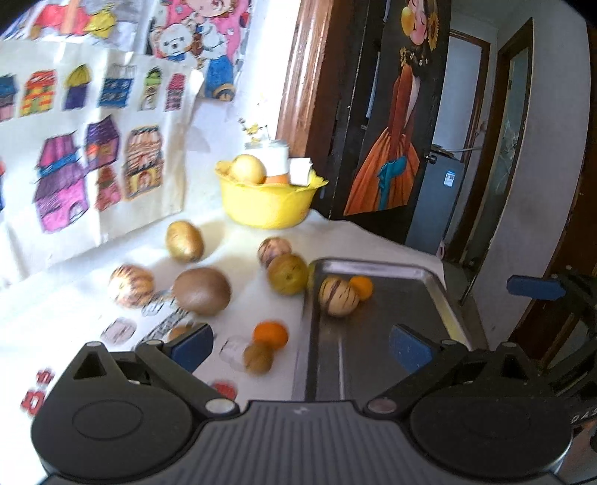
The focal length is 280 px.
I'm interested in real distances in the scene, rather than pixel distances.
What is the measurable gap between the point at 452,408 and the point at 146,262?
387 mm

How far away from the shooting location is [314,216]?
1.986 feet

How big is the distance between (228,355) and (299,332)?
0.081 m

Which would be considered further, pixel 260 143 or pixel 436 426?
pixel 260 143

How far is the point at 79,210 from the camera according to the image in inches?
10.01

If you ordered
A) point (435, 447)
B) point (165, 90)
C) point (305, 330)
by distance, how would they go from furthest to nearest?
point (165, 90)
point (305, 330)
point (435, 447)

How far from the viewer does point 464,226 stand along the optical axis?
206.9cm

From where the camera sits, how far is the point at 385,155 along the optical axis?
962 mm

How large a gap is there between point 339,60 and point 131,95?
0.526 meters

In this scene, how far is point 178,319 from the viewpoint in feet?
0.885

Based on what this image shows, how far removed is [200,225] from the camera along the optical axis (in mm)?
477

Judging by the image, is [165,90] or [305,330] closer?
[305,330]

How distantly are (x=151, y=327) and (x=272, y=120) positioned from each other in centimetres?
49.2

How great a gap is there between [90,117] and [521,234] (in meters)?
1.505

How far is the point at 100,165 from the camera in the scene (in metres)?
0.264

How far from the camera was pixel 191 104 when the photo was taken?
38.1 cm

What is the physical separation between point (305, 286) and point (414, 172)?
3.778ft

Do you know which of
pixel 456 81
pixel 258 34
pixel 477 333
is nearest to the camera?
pixel 258 34

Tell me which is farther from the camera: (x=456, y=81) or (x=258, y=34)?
(x=456, y=81)

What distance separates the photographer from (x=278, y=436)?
46mm

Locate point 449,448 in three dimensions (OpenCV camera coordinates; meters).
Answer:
(0.029, 0.037, 0.038)

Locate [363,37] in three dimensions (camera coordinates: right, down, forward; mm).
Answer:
(185, -647, 605)

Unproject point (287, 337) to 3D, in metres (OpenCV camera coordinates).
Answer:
(-0.012, 0.076, 0.256)
